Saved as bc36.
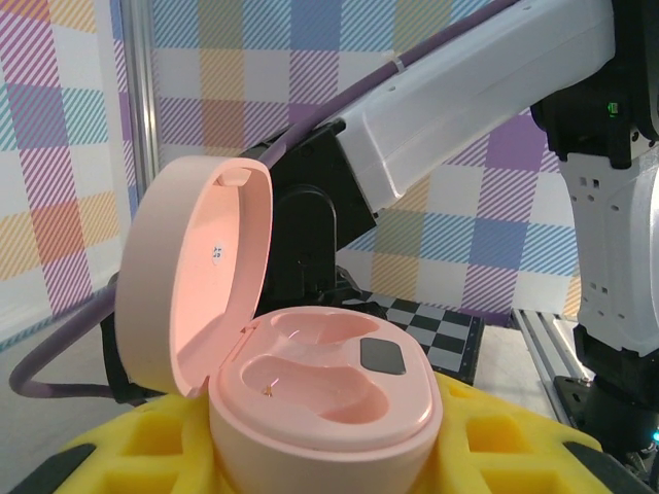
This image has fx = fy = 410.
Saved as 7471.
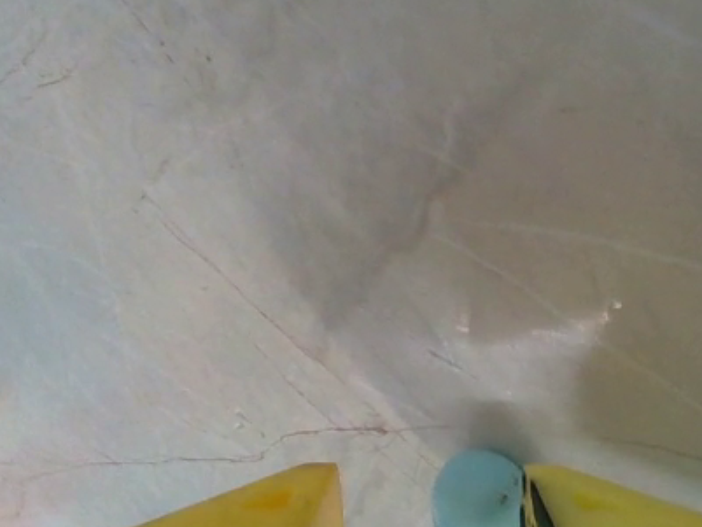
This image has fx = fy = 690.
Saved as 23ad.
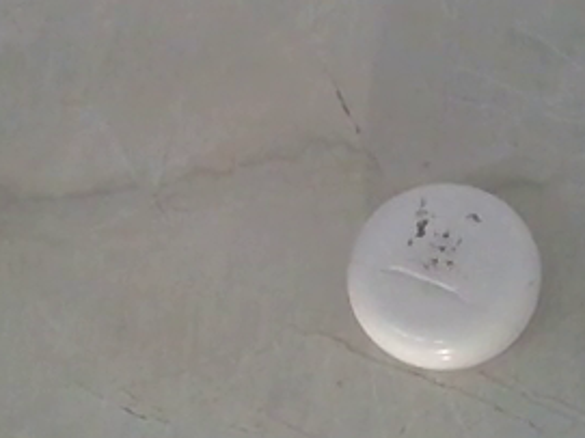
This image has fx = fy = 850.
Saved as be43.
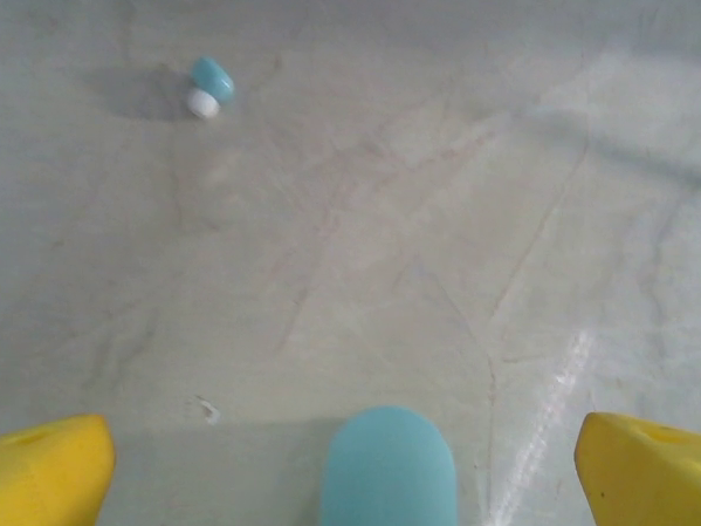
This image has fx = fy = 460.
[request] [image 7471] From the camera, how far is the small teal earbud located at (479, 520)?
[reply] 10.4 cm from the camera.
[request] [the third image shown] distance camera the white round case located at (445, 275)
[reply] That's 21.8 cm.
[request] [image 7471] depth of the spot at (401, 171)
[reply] Close to 9.1 cm.
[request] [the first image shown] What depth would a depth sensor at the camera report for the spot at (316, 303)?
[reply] 21.0 cm.
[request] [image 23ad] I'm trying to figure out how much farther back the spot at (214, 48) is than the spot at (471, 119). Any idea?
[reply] It's 4.2 cm deeper.
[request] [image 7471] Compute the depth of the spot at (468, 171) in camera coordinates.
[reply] About 8.6 cm.
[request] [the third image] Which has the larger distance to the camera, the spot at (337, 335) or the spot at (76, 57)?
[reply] I'd go with the spot at (76, 57).
